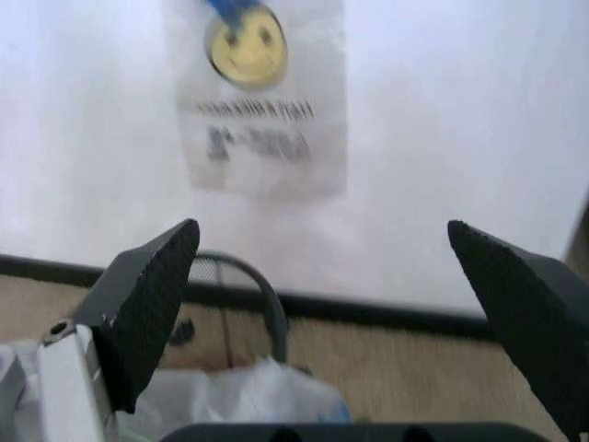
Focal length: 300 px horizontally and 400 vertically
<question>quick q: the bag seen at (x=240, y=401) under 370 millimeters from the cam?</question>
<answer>yes</answer>
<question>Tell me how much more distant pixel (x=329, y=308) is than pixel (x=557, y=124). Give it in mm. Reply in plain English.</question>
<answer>Behind pixel (x=557, y=124), at a greater camera distance, sits pixel (x=329, y=308), by 201 millimeters.</answer>
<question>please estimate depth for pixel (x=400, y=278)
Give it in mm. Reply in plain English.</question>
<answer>The image puts pixel (x=400, y=278) at a depth of 567 millimeters.</answer>
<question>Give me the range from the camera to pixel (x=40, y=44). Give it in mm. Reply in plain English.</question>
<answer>From where the picture was taken, pixel (x=40, y=44) is about 523 millimeters away.</answer>
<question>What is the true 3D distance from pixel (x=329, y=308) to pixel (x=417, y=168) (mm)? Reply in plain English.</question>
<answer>Between pixel (x=329, y=308) and pixel (x=417, y=168), the distance is 272 millimeters.</answer>
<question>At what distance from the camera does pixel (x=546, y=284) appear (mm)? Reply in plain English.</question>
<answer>Along the camera's viewing axis, pixel (x=546, y=284) is 78 millimeters out.</answer>
